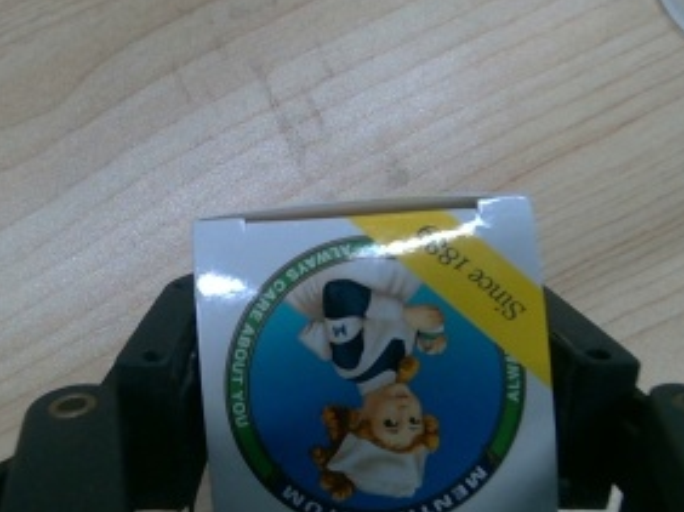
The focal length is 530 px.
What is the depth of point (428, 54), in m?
0.130
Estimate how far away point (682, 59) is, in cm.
13.1
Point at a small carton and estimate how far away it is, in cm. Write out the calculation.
Location: (374, 319)
Edges: (204, 388), (547, 357)
Span in the image = √((547 - 204)² + (388 - 357)²) = 344 px
Physical span ≈ 4.4 cm
Distance = focal length · physical span / span in the image = 530 · 4.4 / 344 = 6.8 cm
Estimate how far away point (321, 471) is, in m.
0.066
